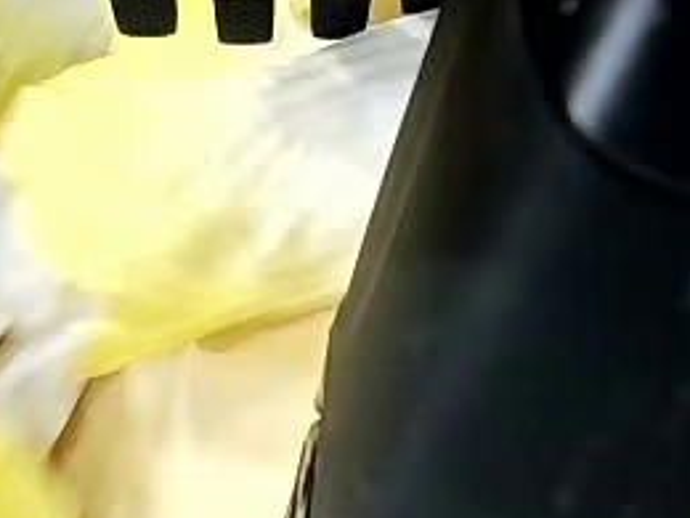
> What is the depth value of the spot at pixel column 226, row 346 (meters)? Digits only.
0.275
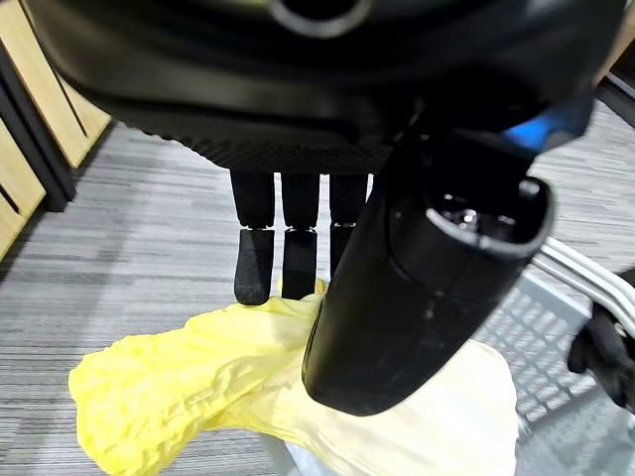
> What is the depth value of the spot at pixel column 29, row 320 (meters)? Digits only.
0.652
